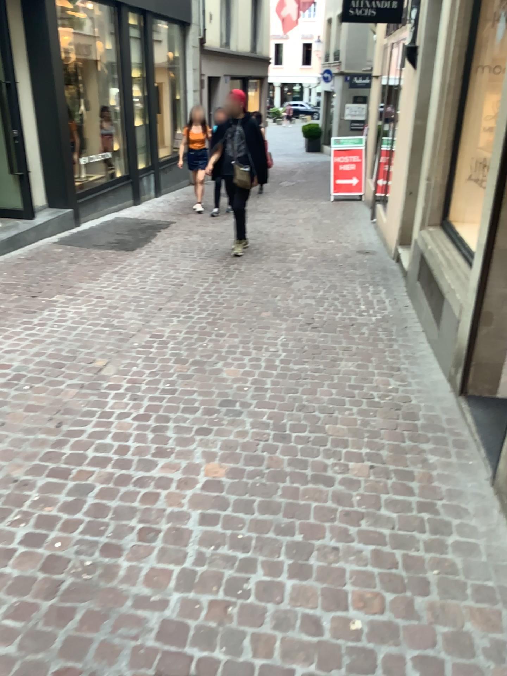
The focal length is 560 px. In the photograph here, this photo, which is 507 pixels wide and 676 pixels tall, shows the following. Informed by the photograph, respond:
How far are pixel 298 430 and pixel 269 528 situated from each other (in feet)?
2.45

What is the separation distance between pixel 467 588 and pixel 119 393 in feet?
6.75

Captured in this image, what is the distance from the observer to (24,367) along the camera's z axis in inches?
138

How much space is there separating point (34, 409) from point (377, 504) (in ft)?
6.11

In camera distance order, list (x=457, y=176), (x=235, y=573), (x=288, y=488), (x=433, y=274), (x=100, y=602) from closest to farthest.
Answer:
(x=100, y=602) < (x=235, y=573) < (x=288, y=488) < (x=433, y=274) < (x=457, y=176)

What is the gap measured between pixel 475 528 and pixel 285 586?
0.78 meters

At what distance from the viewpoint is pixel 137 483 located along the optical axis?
7.89 ft

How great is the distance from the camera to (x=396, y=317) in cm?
444

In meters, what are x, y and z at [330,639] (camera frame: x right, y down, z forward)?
(0.23, 0.93, 1.69)

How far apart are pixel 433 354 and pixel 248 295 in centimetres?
183

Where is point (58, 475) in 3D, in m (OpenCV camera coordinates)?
(-0.85, 0.64, 2.45)

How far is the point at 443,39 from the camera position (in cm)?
416

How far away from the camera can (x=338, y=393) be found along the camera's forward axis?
3.20m

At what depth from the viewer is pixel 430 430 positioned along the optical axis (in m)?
2.80

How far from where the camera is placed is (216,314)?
14.8 feet

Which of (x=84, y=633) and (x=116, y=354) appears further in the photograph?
(x=116, y=354)

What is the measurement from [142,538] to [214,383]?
135 centimetres

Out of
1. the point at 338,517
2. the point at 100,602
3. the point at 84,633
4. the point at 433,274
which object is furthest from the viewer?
the point at 433,274

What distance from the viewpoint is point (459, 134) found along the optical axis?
4480 mm

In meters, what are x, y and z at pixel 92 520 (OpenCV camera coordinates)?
(-0.62, 0.74, 2.18)

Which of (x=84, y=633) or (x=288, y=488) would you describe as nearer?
(x=84, y=633)

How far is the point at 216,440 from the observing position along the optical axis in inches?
107

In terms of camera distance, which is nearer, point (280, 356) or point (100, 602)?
point (100, 602)
